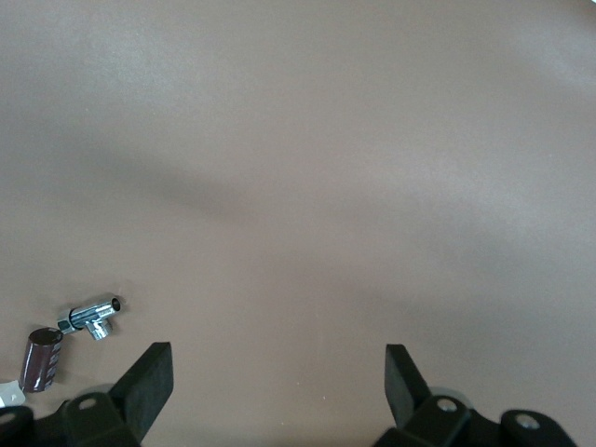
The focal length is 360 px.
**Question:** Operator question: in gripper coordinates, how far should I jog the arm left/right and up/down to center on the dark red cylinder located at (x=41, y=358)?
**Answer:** Left by 25.6 centimetres, then down by 9.0 centimetres.

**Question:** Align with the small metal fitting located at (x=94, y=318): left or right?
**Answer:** Left.

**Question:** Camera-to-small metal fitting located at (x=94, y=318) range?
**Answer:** About 36.3 centimetres.

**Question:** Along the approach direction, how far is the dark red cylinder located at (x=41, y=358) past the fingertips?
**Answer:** About 19.5 centimetres.

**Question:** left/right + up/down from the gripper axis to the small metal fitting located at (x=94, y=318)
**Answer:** Left by 19.9 centimetres, then down by 4.7 centimetres.

